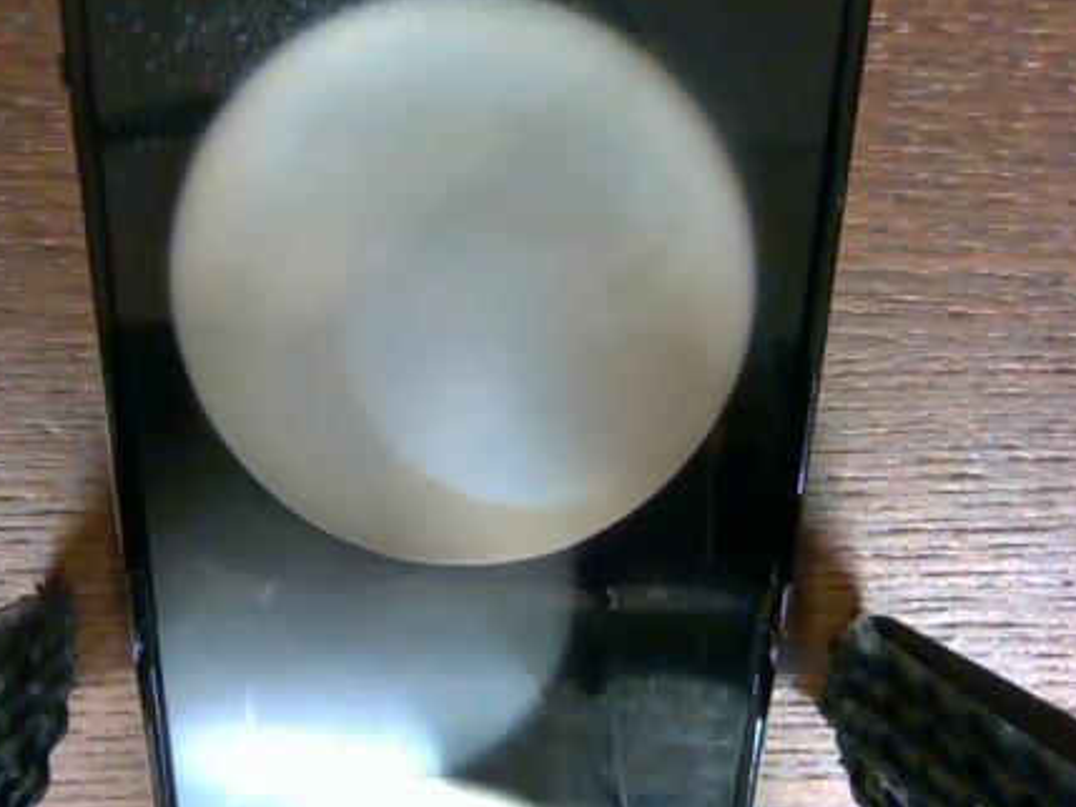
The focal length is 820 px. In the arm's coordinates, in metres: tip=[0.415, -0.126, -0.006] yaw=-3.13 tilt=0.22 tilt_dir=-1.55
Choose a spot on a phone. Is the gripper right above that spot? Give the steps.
Phone: pixel (575, 687)
Where the gripper would land: (459, 653)
Gap right in the picture ≈ 0.013 m
Gap up in the picture ≈ -0.003 m
Picture right, in the arm's axes = (cos(yaw), sin(yaw)) = (cos(-3.13), sin(-3.13)) = (-1.000, -0.012)
Picture up, in the arm's axes = (-sin(yaw), cos(yaw)) = (0.012, -1.000)
Move = gap right × picture right + gap up × picture up = 0.013 × (-1.000, -0.012) + (-0.003) × (0.012, -1.000) = (-0.013, 0.003) m
Goal = tip + move = (0.415, -0.126) + (-0.013, 0.003) = (0.402, -0.123) m
Distance to move = √((-0.013)² + 0.003²) = 0.013 m
Lined up (within 0.02 m)? 0.013 < 0.02, so yes
